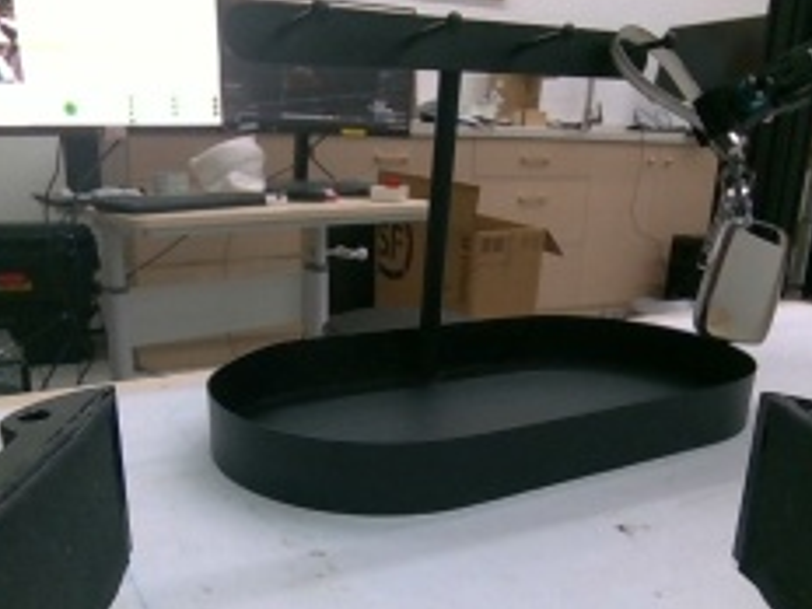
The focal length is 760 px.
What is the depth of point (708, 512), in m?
0.311
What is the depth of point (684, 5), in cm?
314.8
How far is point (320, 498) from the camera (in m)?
0.304
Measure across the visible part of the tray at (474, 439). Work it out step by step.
Real size ≈ 26.1 cm
Edge pixels: (211, 444), (750, 382)
Size in pixels = √((750 − 211)² + (444 − 382)²) = 543 px
